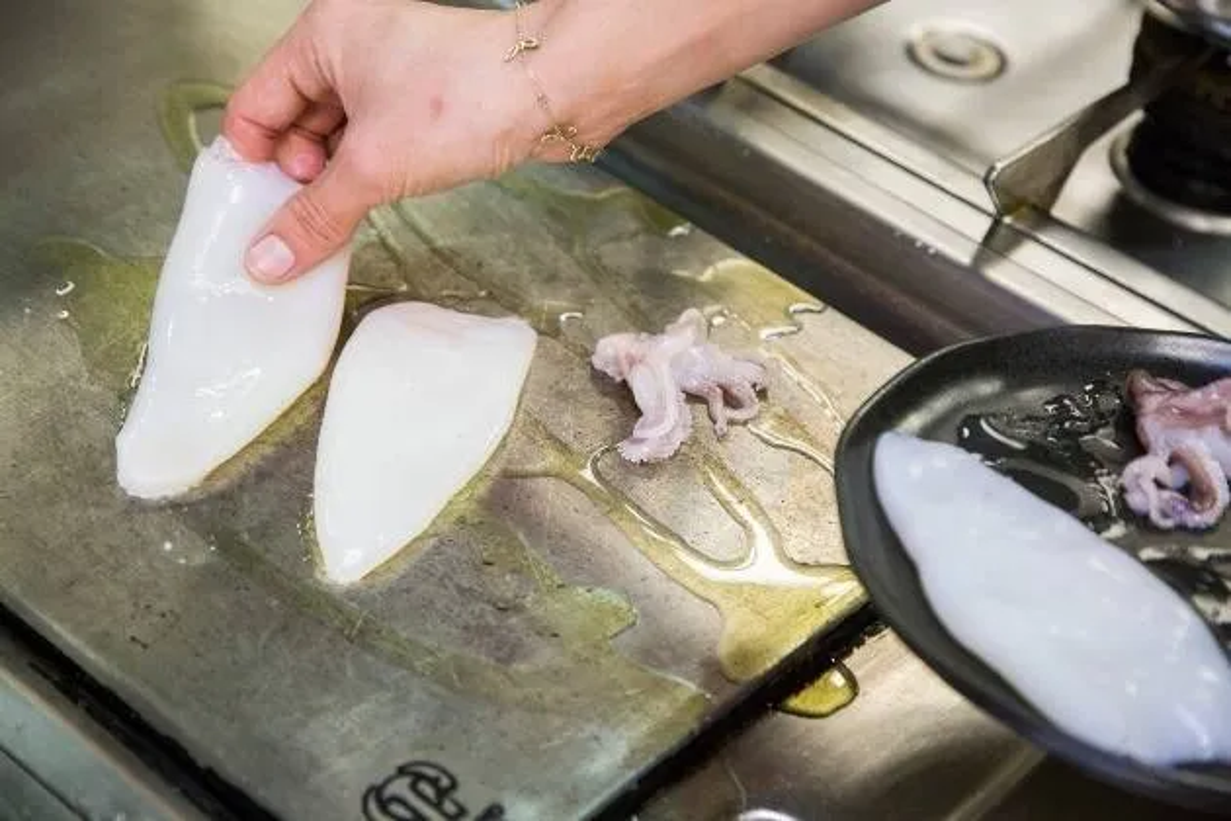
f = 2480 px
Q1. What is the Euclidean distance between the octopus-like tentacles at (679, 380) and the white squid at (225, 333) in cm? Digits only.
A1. 21.4

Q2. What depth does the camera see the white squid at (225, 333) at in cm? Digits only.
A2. 115.7

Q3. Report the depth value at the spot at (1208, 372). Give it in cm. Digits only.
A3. 108.8

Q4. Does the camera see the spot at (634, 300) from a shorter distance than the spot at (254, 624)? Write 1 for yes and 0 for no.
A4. 0

